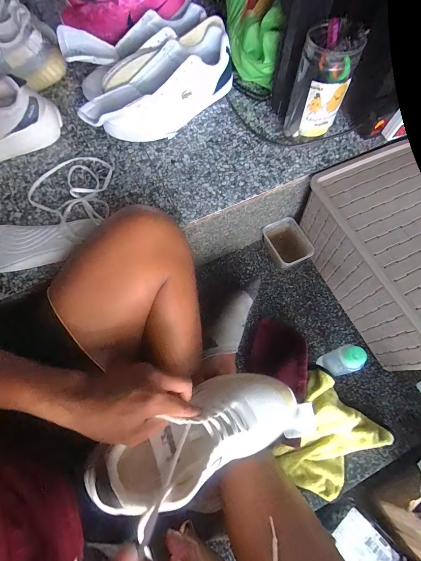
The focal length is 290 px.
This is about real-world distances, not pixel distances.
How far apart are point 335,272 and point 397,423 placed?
12.17 inches

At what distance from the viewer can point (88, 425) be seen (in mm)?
308

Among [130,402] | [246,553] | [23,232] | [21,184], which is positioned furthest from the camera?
[21,184]

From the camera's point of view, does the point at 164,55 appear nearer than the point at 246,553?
No

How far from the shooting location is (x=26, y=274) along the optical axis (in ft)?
1.55

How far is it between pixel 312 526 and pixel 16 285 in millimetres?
551

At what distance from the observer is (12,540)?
9.81 inches

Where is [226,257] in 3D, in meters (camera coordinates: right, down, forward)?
(0.037, -0.053, 0.679)

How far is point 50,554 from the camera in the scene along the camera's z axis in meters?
0.27

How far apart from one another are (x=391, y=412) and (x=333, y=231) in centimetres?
36.6

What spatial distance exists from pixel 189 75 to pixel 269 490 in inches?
27.33

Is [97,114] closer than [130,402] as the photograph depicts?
No

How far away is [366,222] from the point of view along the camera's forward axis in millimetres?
518

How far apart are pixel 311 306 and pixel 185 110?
1.588ft

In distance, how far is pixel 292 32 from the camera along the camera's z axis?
479mm

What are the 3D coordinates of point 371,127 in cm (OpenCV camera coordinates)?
(31.2, -29.7, 56.6)

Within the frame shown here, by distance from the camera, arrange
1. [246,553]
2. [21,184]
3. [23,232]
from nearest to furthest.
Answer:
[246,553] → [23,232] → [21,184]

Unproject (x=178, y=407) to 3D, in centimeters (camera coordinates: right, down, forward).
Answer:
(-3.7, 14.7, 33.8)

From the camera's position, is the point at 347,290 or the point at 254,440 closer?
the point at 254,440

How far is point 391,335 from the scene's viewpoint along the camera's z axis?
0.52 metres

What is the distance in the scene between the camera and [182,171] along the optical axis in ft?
1.82

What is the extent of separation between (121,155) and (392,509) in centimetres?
83.9

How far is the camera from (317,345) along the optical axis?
606mm
